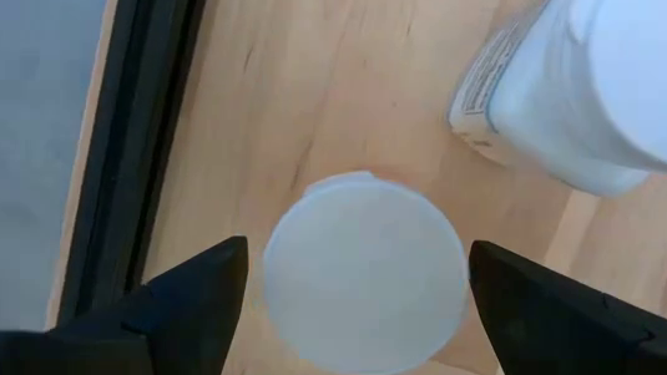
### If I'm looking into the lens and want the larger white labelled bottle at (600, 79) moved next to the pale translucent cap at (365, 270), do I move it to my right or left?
right

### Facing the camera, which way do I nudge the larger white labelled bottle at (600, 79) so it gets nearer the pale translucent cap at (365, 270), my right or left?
right

